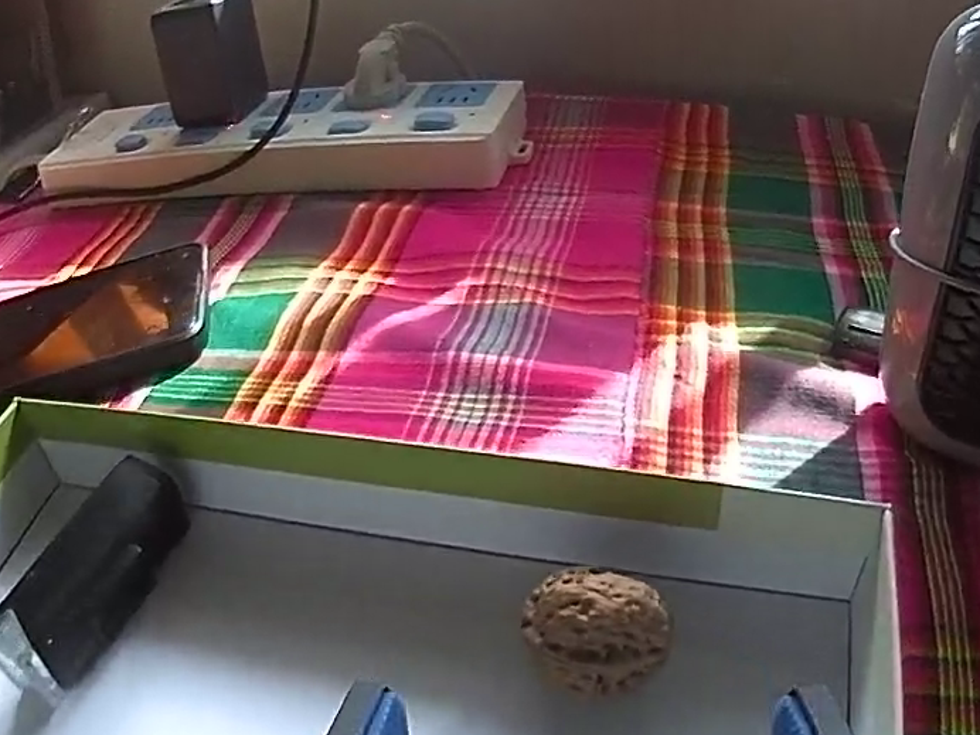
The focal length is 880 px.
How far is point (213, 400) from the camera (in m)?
0.266
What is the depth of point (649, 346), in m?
0.279
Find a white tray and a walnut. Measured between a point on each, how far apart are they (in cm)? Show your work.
White tray: at (738, 578), depth ≈ 20.4 cm
Walnut: at (596, 630), depth ≈ 17.3 cm
Difference across the image ≈ 3.5 cm
Depth difference = 20.4 - 17.3 = 3.1 cm
Total distance = √(difference across the image² + depth difference²) = √(3.5² + 3.1²) = 4.7 cm
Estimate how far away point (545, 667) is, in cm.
19.5
